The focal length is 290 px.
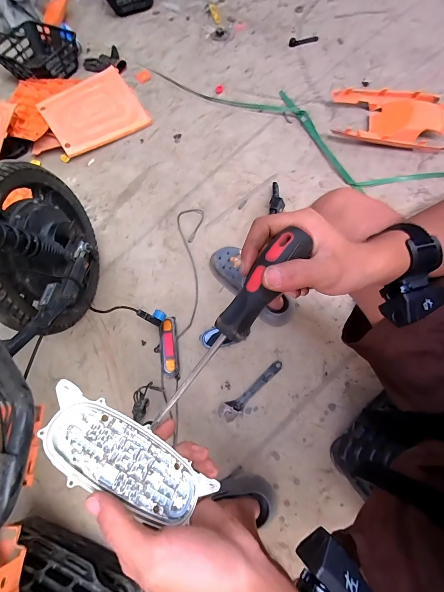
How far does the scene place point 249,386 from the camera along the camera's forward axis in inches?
28.15

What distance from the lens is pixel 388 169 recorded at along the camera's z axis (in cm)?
95.2

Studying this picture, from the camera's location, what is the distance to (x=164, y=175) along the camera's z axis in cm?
100.6

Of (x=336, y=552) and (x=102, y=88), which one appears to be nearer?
(x=336, y=552)

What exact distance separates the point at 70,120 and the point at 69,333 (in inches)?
31.37

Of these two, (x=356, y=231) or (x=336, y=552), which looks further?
(x=356, y=231)

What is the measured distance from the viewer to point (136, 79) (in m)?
1.252

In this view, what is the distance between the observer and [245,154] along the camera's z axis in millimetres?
1015

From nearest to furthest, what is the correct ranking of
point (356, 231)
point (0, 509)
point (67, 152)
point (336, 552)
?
point (336, 552), point (356, 231), point (0, 509), point (67, 152)

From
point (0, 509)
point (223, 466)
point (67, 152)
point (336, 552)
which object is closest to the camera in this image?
point (336, 552)

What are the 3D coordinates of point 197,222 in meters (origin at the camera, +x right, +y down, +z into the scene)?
(-0.078, -0.231, 0.917)

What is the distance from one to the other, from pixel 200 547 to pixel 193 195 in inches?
36.63

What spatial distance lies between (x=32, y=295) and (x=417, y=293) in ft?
2.273

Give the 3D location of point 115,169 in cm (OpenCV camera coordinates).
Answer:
(-37.9, -45.1, 104.0)

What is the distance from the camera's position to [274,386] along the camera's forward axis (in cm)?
71.0

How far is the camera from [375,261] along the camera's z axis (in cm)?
26.2

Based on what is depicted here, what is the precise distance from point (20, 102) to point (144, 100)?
1.564 ft

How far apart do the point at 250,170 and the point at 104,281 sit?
1.956 feet

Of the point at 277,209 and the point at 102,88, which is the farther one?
the point at 102,88

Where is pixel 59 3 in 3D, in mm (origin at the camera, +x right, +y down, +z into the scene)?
(-812, -1464, 1458)

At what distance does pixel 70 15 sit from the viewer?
148.5 centimetres

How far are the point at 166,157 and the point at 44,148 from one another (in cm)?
45.5

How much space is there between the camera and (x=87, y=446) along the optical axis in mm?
213
